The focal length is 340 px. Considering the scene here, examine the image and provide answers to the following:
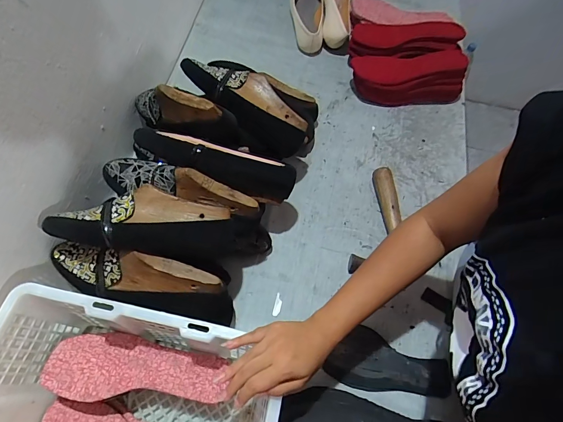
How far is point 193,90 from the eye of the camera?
59.8cm

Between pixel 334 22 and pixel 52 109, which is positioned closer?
pixel 52 109

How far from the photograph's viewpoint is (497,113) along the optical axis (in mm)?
1620

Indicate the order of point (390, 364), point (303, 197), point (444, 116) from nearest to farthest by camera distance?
point (390, 364)
point (303, 197)
point (444, 116)

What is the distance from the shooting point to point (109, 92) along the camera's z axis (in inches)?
22.56

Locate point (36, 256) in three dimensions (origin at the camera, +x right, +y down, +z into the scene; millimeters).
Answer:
(-342, 63, 475)

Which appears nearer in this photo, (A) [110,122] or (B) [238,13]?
(A) [110,122]

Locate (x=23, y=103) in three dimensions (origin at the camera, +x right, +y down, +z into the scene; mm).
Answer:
(-305, -128, 402)

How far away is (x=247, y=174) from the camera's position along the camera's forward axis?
1.706 ft

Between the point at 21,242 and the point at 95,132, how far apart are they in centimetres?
20.2

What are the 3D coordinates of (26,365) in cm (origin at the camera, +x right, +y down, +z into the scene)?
(-34.0, 20.6, 45.4)

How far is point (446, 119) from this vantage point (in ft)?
2.49

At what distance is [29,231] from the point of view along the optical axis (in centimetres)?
45.6

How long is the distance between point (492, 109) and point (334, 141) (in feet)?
4.34

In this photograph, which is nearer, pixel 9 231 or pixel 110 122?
pixel 9 231

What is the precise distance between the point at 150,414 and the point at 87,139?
431mm

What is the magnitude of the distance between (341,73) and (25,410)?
0.83m

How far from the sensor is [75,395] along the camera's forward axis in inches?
17.33

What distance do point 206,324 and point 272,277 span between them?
8.02 inches

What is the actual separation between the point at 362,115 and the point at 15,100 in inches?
24.20

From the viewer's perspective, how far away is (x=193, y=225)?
18.36 inches

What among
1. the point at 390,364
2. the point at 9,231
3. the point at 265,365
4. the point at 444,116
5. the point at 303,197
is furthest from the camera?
the point at 444,116

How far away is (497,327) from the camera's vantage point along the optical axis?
0.902ft
